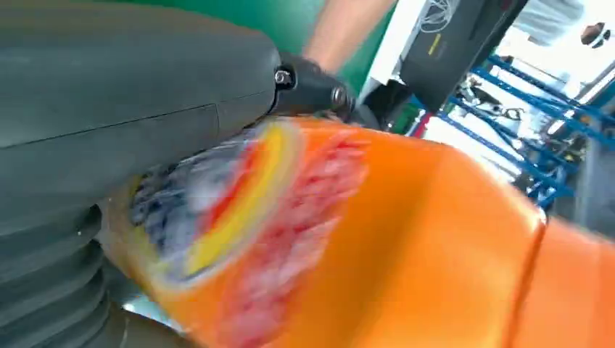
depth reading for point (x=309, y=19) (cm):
48
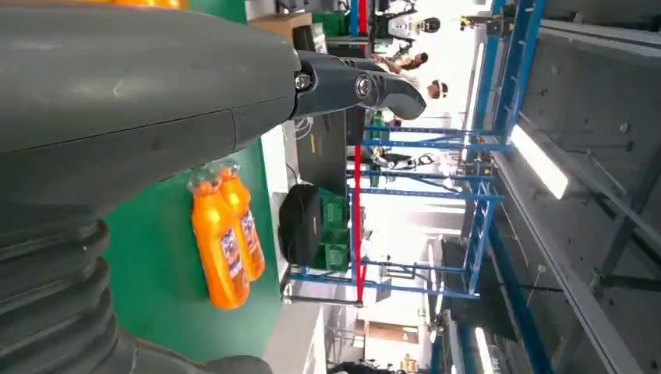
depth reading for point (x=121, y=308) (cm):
48
